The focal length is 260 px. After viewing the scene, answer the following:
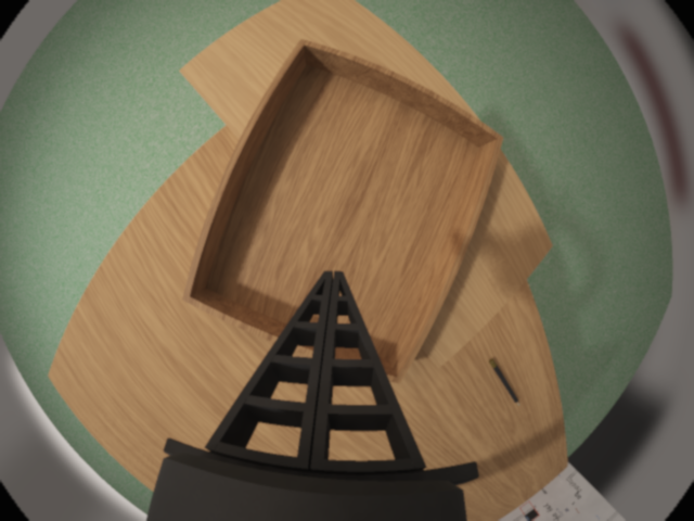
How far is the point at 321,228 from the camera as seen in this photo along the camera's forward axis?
0.846ft

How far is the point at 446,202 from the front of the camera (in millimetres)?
266

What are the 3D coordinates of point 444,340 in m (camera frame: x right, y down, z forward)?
(0.121, 0.099, 0.292)

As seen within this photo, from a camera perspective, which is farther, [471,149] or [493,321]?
[493,321]

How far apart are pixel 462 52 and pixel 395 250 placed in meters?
1.692

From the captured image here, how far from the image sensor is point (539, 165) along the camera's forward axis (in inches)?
49.37

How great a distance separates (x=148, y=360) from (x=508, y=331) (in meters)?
0.509

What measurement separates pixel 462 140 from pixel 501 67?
5.615ft

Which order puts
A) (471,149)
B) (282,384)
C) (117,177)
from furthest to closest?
(117,177)
(282,384)
(471,149)

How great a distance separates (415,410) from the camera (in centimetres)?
30.4

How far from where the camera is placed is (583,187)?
131.3cm

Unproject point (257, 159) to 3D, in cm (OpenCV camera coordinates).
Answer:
(-9.4, -10.6, 24.2)

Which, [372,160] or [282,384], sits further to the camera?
[282,384]

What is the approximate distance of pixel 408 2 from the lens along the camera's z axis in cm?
103.5

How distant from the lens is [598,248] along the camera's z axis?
4.584 feet

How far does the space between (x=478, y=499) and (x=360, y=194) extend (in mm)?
751

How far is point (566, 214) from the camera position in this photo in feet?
4.329
